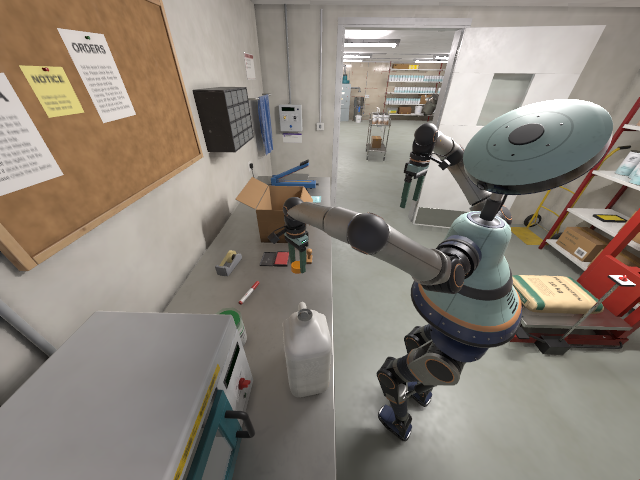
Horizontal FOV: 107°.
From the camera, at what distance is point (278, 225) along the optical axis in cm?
130.9

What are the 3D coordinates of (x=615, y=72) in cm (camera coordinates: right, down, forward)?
(287.9, -163.2, 230.1)

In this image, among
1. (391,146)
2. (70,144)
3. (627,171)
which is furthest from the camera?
(391,146)

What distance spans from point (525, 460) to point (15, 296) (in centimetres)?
217.4

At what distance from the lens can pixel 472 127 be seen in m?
2.47

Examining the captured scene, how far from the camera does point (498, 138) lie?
24.99 inches

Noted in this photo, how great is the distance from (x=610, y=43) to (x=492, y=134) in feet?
10.11

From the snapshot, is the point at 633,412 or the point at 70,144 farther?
the point at 633,412

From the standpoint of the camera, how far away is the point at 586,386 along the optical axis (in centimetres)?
155.8

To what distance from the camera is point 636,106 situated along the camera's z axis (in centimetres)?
195.4

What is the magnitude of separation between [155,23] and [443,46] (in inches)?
233.25

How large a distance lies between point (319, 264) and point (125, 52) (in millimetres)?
1072

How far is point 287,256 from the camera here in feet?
4.12

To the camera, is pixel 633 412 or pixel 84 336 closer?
pixel 84 336

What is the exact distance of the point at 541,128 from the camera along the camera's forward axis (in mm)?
570

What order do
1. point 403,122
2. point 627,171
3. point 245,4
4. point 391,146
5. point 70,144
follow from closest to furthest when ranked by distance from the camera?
point 70,144, point 245,4, point 627,171, point 391,146, point 403,122

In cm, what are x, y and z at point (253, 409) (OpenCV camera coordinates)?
(-19.5, 49.6, 69.1)

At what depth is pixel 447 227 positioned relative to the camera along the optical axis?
10.317 feet

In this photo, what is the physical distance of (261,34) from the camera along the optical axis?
2.21 m

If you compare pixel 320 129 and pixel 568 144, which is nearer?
pixel 568 144

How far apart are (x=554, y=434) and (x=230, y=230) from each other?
7.325 feet

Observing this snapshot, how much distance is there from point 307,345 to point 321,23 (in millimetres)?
2713

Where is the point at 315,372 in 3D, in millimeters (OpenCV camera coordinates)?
(-12, 361, 643)
